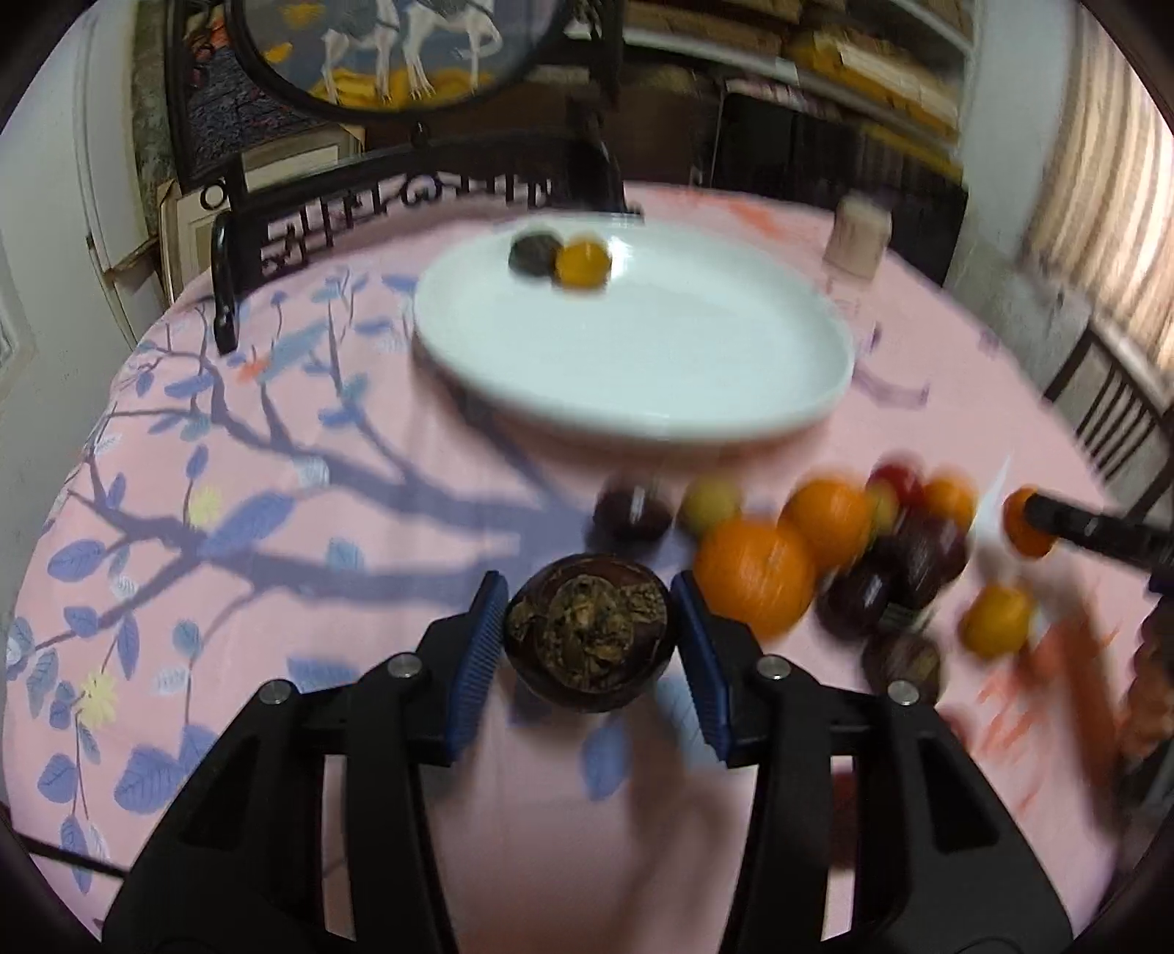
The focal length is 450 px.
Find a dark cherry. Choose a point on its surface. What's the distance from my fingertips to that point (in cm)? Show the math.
Where the fingertips would meet: pixel (585, 583), depth: about 13.1 cm
Dark cherry: pixel (629, 511), depth: about 15.0 cm
Ahead = object depth - fingertip depth = 15.0 - 13.1 = 1.9 cm
Right of the fingertips: about 1.5 cm
Down from the fingertips: about -1.9 cm
Distance = sqrt(ahead^2 + right^2 + down^2) = sqrt(1.9^2 + 1.5^2 + (-1.9)^2) = 3.1 cm
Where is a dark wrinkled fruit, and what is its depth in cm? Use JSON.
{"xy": [536, 249], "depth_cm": 28.3}
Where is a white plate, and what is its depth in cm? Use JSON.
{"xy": [703, 339], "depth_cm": 26.1}
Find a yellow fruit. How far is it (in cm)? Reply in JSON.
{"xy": [711, 501], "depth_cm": 16.2}
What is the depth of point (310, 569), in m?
0.15
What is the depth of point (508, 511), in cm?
17.5
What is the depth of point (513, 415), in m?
0.21
